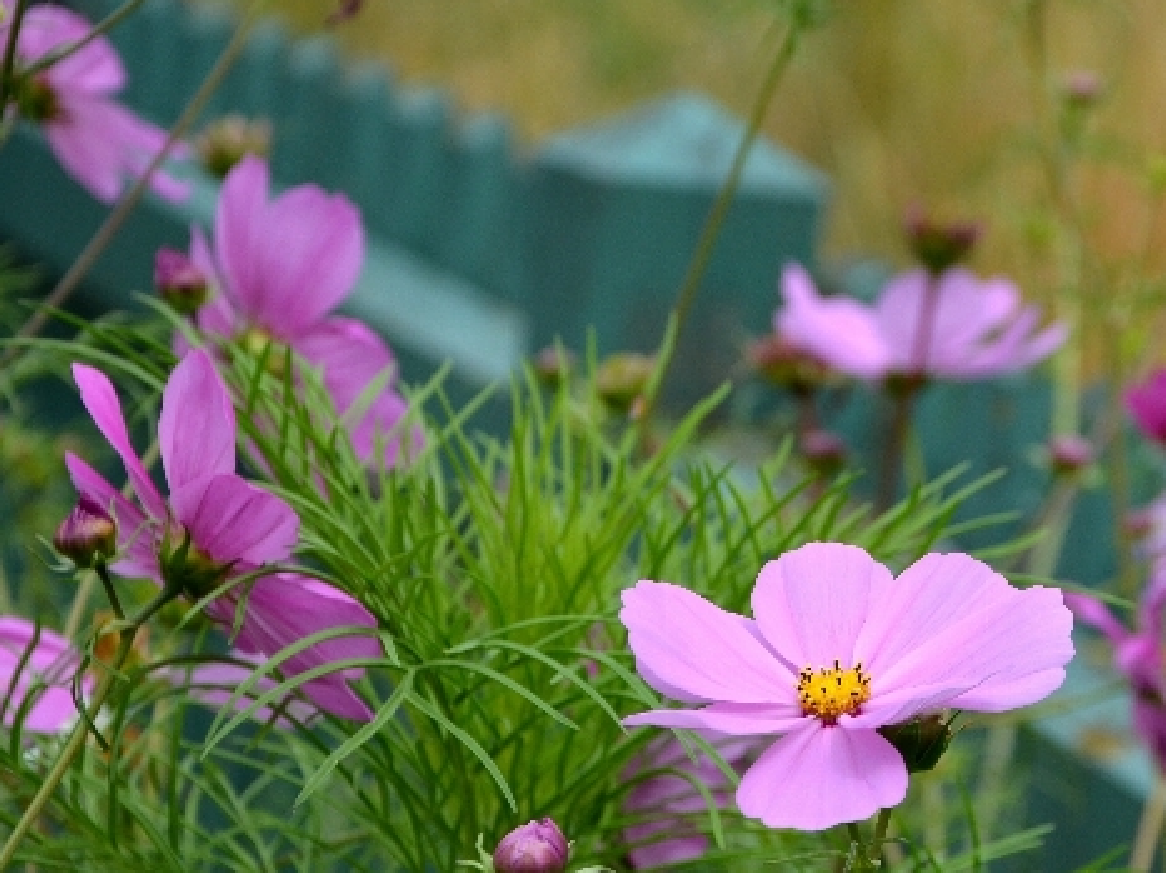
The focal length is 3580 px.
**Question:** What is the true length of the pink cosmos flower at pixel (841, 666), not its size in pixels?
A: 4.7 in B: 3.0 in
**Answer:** B

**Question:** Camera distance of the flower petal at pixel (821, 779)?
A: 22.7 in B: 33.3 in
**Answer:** A

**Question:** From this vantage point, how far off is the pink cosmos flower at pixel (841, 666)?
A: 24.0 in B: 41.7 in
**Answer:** A

